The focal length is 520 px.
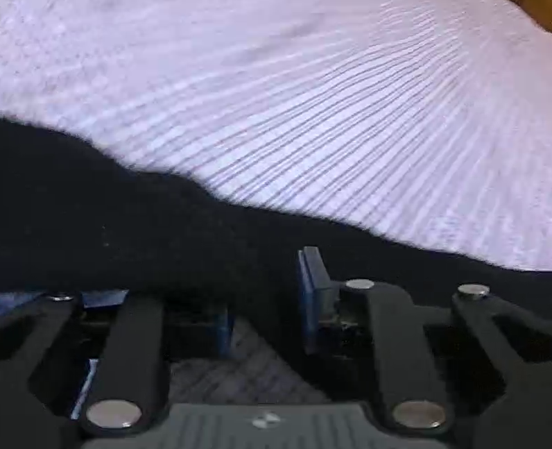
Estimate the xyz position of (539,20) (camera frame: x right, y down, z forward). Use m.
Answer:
(1.401, -1.024, 2.302)

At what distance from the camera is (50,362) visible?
7.8 centimetres

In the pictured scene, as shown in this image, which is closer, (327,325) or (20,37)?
(327,325)

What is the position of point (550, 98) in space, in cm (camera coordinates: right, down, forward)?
(39.9, -16.9, 65.5)

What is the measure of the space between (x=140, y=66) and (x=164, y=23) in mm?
57

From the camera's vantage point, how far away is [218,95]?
0.278 m

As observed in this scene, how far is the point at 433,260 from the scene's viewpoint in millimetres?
259

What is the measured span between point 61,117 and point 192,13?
0.513ft

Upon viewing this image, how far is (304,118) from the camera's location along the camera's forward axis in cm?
30.3

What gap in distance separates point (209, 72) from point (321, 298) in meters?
0.213

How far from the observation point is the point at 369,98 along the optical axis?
0.360 metres

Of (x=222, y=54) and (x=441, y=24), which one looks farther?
(x=441, y=24)

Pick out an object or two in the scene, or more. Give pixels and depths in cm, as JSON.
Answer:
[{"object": "bed", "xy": [338, 65], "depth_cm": 37.5}]

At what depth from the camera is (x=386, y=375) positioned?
0.242 feet

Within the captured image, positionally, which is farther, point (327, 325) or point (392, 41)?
point (392, 41)

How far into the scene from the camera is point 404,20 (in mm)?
555

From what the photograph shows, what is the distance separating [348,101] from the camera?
0.340m

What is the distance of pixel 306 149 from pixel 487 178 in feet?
0.529
